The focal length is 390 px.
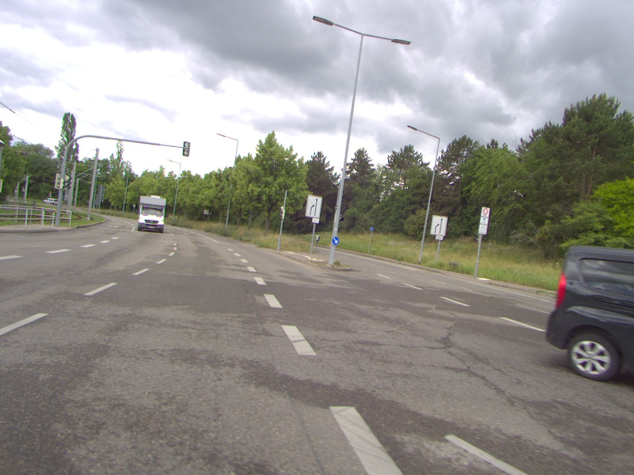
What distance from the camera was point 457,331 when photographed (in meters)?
7.61

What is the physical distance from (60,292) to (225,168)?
48871 mm

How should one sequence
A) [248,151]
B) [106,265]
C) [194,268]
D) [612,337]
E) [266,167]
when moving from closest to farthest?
[612,337], [106,265], [194,268], [266,167], [248,151]

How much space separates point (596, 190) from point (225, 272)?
131 feet

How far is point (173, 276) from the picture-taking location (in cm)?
1064

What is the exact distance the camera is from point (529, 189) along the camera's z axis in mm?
39472

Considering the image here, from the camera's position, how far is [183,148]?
90.6 ft

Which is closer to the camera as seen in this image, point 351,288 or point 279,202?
point 351,288

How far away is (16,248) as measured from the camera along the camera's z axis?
1282 cm

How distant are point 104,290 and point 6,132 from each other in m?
62.3

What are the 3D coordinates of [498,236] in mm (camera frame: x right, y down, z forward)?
(20950, -157, 44110)

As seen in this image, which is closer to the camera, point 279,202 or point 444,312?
point 444,312

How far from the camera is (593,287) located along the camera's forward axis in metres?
5.26

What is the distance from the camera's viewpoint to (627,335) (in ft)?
16.3

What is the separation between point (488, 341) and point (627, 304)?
2.54 metres

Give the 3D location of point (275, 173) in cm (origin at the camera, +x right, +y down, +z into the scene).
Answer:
(-393, -591, 3826)

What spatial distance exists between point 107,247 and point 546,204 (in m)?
39.2

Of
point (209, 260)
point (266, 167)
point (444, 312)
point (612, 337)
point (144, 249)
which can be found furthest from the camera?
point (266, 167)

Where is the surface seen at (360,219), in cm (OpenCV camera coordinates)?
(726, -293, 6436)

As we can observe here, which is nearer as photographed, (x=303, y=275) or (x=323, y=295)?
(x=323, y=295)

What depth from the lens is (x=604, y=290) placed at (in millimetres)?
5206

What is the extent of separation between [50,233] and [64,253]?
29.3 feet

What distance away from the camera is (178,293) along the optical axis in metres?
8.29
